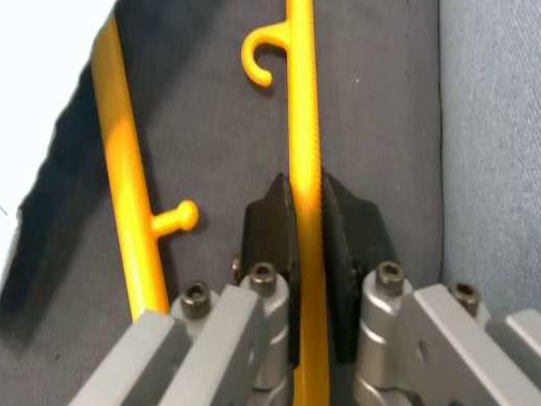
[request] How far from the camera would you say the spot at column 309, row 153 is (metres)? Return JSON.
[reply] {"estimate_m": 0.141}
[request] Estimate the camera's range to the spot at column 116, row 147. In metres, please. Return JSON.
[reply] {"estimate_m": 0.138}
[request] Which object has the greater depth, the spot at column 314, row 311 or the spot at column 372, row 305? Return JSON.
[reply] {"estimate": "spot at column 314, row 311"}
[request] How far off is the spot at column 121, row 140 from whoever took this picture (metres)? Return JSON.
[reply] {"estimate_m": 0.139}
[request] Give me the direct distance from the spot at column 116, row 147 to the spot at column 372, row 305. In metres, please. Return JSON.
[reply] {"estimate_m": 0.109}
